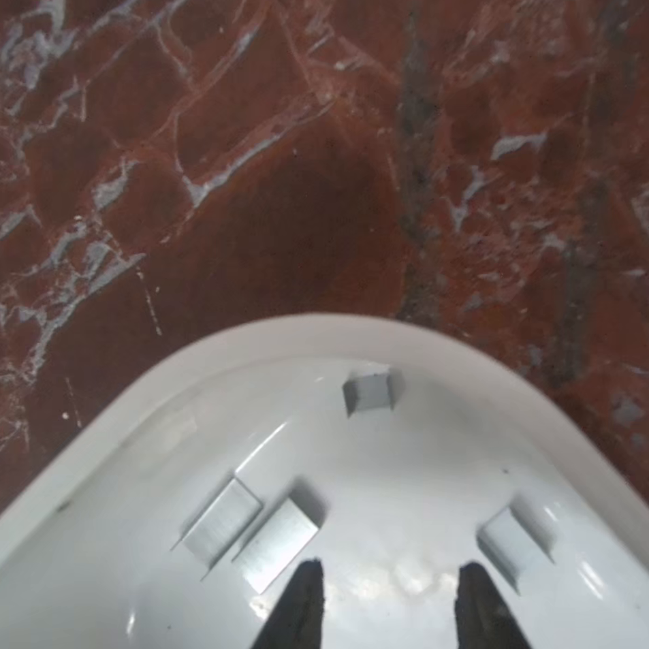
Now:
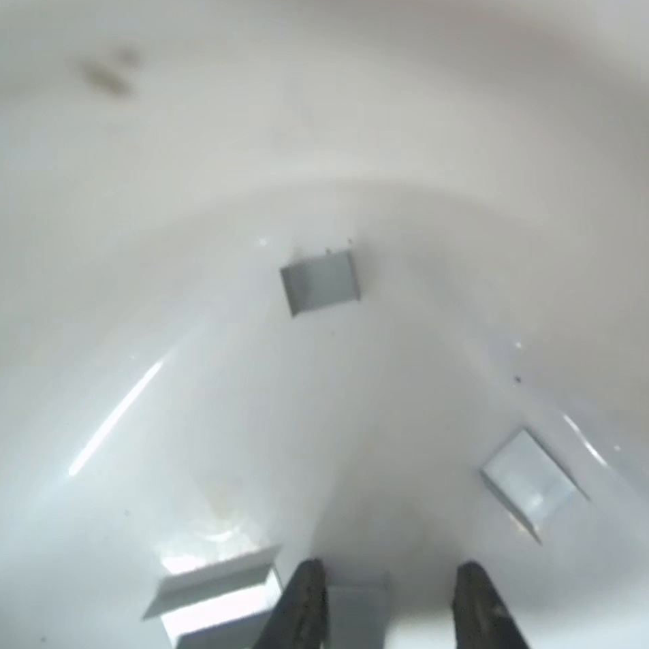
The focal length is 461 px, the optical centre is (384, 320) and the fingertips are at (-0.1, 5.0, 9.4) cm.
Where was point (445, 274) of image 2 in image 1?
[453, 395]
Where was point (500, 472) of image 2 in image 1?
[493, 531]
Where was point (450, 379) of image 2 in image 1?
[457, 465]
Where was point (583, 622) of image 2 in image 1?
out of view
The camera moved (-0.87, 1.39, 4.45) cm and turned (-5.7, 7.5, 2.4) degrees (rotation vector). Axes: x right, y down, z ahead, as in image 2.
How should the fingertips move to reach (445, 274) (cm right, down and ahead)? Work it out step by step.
Same point in image 1: (453, 395)
Lens distortion: small, but non-square pixels can throw off triangulation
Depth ≈ 8.9 cm
Right of the camera = (x − centre x) × depth ÷ focal length = (445 − 384) × 8.9 ÷ 461 = 1.2 cm
Down from the camera = (y − centre y) × depth ÷ focal length = (274 − 320) × 8.9 ÷ 461 = -0.9 cm
From the fingertips = (right, down, depth) − fingertips = (1.2, -0.9, 8.9) − (-0.1, 5.0, 9.4) = (1.3, -5.9, -0.5) cm
Would the fingertips close on that exact spot? no
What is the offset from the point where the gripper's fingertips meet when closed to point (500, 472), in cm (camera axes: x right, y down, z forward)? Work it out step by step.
Same point in image 1: (493, 531)
Lens distortion: small
Corrected for the turn = (493, 531) rotated by (5.7, -7.5, -2.4) degrees = (435, 471)
Shift in x = 435 − 500 = -65 px
Pixels from centre = 435 − 384 = 51 px
Depth = (focal length × move right − pixels from centre × move ahead) ÷ shift = (461 × (-0.87) − 51 × 4.45) ÷ (-65) = (-401.07 − 226.95) ÷ (-65) = -628.02 ÷ (-65) = 9.7 cm
Right of the camera ≈ 2.4 cm
Down from the camera ≈ 3.0 cm
From the fingertips = (right, down, depth) − fingertips = (2.4, 3.0, 9.7) − (-0.1, 5.0, 9.4) = (2.5, -2.0, 0.3) cm
Would the fingertips close on that exact spot? maybe
